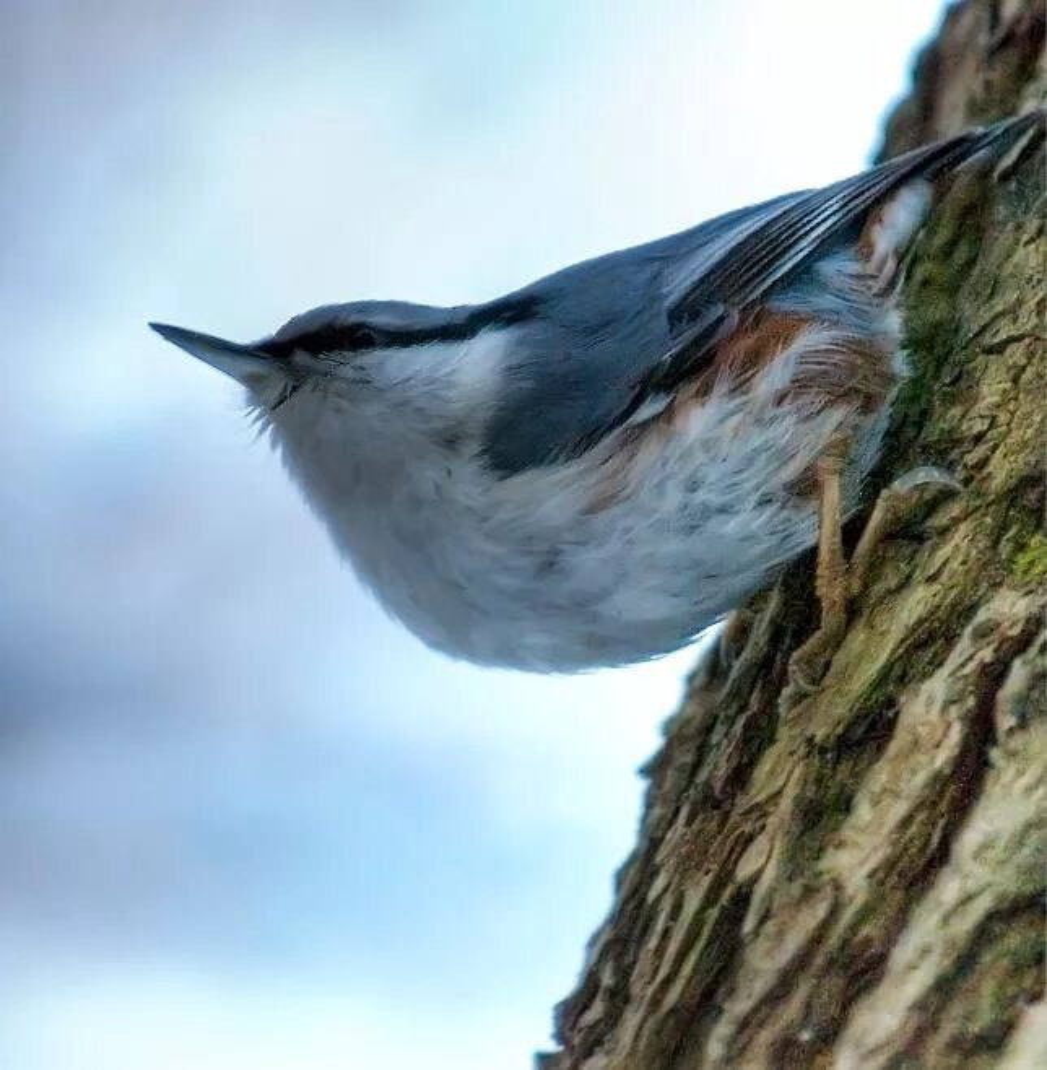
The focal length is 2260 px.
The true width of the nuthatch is 57 mm.
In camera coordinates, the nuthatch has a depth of 322 mm.
